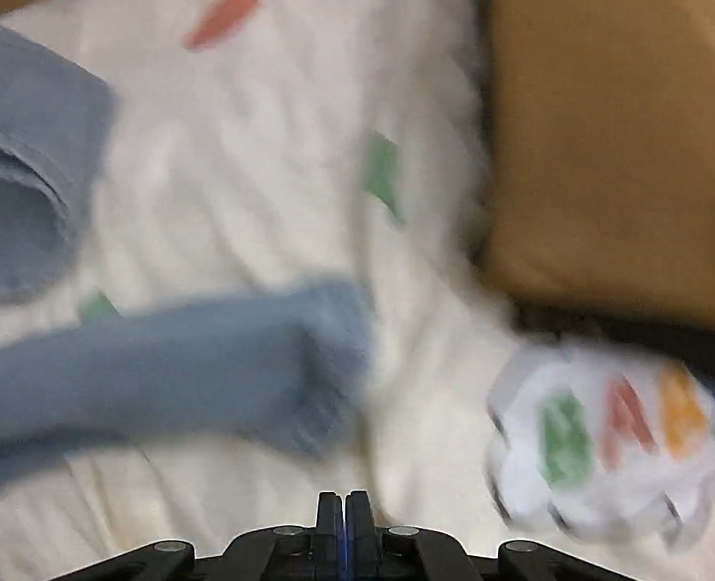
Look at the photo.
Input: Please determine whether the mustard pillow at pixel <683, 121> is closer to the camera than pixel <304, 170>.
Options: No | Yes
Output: Yes
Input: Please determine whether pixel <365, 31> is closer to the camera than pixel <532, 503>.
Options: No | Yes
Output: No
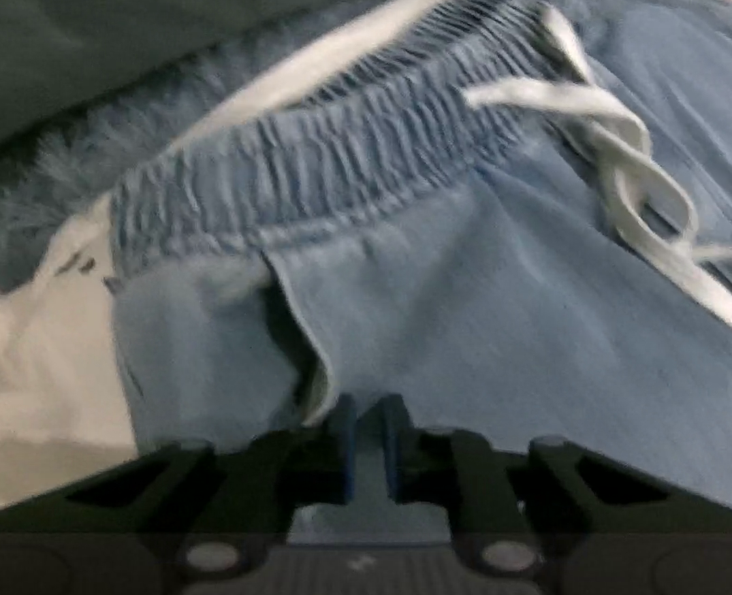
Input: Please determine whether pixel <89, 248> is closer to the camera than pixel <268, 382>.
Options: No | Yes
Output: No
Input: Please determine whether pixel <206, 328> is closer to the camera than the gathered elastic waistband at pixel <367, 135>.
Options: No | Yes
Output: Yes
